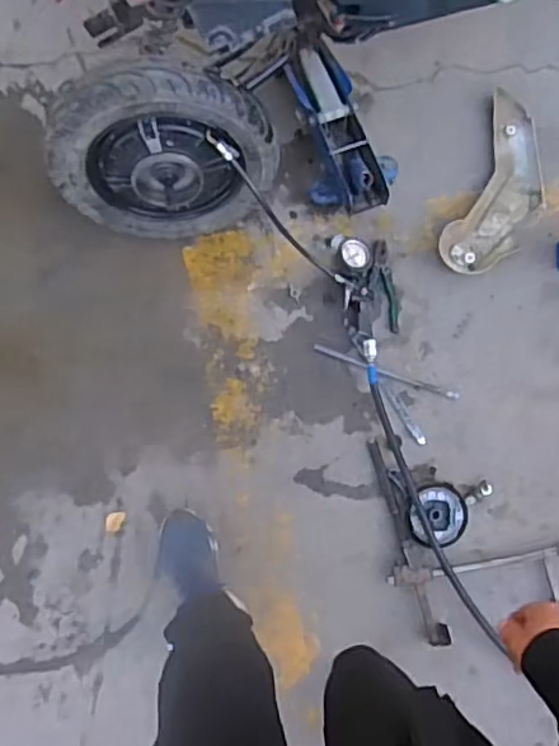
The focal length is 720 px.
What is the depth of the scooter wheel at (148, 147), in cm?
125.6
